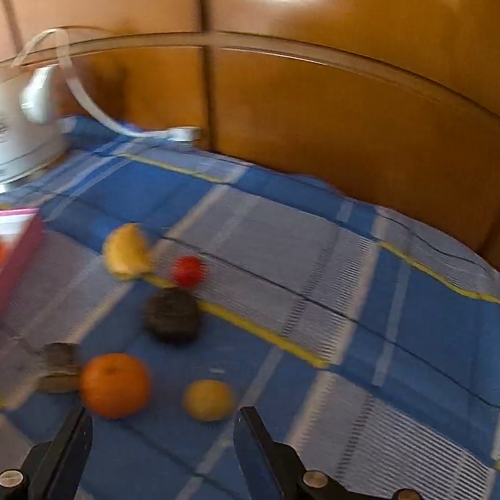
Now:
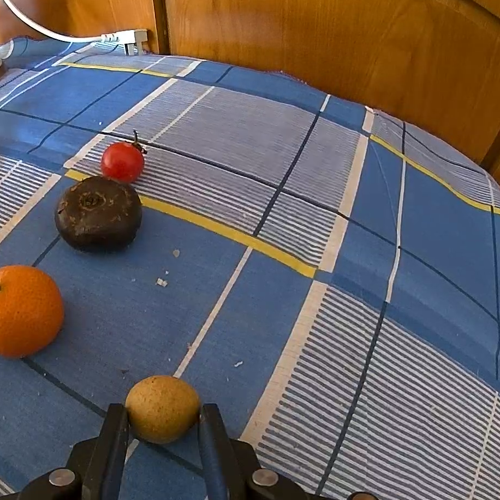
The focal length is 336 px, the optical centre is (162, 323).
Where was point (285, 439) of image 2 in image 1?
hidden
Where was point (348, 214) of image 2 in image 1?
[355, 318]
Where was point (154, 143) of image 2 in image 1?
[210, 252]
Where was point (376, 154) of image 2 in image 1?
[384, 260]
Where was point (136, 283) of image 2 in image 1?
[200, 371]
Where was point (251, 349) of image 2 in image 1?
[278, 420]
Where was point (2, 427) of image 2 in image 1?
[98, 468]
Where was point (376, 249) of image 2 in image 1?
[375, 346]
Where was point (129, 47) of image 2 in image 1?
[183, 144]
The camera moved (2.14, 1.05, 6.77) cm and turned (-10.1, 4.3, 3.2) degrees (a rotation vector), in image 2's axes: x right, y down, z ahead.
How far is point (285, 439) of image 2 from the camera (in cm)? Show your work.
Same point in image 1: hidden, so can't triangulate
Depth ≈ 12.4 cm
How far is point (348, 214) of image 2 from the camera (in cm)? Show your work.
Same point in image 1: (355, 318)
Lens distortion: too large to triangulate
Depth ≈ 16.7 cm
